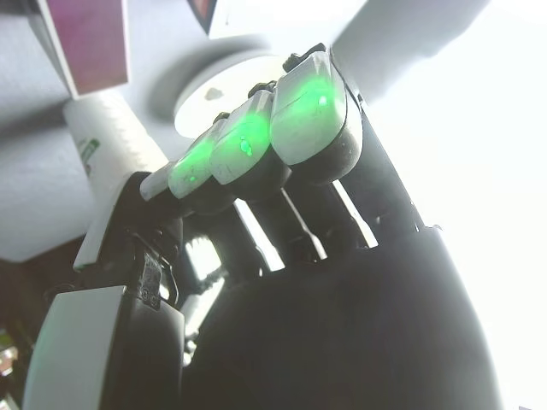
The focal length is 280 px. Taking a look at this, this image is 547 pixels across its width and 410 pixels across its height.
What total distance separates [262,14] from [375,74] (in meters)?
0.305

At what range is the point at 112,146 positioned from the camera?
263 millimetres

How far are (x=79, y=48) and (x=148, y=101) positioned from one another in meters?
0.209

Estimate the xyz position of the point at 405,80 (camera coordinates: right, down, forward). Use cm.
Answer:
(18.5, -22.6, 46.2)

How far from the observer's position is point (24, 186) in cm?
37.8

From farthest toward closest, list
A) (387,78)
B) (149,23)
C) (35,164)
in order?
(387,78) → (35,164) → (149,23)

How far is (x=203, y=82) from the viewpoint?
0.319 metres

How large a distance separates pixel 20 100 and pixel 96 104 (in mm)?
58

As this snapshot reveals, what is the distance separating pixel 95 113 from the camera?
26.9 cm

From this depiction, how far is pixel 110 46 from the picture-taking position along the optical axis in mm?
156

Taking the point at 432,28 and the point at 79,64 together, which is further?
the point at 432,28

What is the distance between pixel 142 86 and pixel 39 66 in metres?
0.099

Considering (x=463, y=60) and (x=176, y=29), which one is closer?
(x=176, y=29)

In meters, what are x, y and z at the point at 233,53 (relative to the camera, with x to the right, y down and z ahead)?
(-0.070, -0.196, 0.334)

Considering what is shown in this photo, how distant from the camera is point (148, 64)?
28.1cm

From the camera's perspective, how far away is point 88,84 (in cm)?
17.3

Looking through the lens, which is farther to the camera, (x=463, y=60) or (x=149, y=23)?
(x=463, y=60)

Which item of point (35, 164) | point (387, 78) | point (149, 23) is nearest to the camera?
point (149, 23)

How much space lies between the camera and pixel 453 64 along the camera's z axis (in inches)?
16.42

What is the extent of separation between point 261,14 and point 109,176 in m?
0.194

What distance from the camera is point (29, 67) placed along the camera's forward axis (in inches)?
8.45

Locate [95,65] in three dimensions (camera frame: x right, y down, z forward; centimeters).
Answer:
(-11.6, -9.0, 16.3)

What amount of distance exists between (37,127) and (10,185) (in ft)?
0.457
